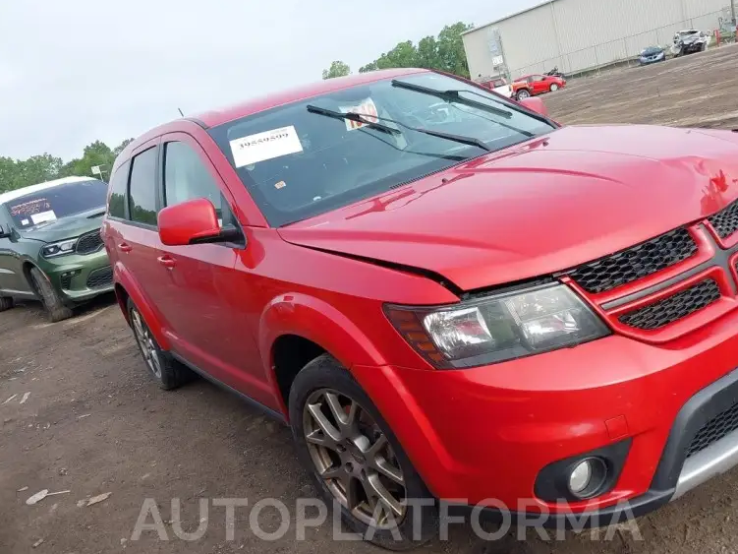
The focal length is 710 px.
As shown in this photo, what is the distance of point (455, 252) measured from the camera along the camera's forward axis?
81.3 inches

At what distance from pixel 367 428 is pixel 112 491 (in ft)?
6.58

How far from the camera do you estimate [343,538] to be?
2890 mm

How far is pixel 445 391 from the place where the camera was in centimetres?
205

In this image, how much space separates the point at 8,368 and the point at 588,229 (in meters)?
6.84

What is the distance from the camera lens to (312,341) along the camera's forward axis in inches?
103

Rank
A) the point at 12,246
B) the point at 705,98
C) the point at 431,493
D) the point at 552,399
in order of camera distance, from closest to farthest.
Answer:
the point at 552,399 < the point at 431,493 < the point at 12,246 < the point at 705,98

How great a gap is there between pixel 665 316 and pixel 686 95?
572 inches

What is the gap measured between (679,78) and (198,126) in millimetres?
20636

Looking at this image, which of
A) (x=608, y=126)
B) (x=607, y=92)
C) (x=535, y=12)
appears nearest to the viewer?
(x=608, y=126)

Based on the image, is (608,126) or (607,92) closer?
(608,126)

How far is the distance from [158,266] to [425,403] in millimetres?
2374

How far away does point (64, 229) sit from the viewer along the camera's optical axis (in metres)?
8.75

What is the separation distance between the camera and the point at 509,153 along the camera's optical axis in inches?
118

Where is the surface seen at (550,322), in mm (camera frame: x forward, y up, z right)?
(1991, -127, 513)

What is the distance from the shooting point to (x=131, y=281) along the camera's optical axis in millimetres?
4758

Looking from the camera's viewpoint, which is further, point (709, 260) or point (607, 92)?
point (607, 92)

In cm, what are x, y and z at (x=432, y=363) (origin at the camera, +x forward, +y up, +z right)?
(207, -25, 19)

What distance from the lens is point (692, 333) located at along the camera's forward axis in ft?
6.67

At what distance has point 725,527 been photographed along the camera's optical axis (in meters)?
2.44

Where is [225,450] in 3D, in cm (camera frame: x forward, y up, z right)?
(398, -96, -80)

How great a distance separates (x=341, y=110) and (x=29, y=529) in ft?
8.65

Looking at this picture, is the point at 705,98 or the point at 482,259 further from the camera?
the point at 705,98
